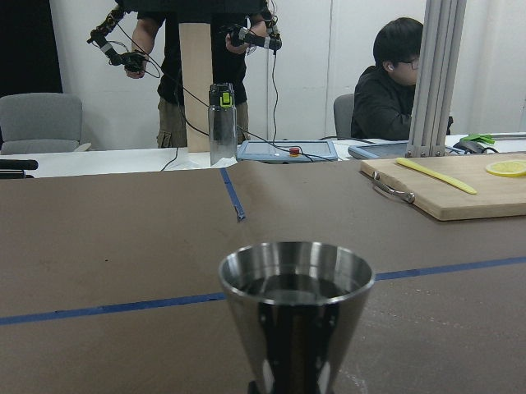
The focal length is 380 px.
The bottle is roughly seven centimetres across.
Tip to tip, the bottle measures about seventeen centimetres.
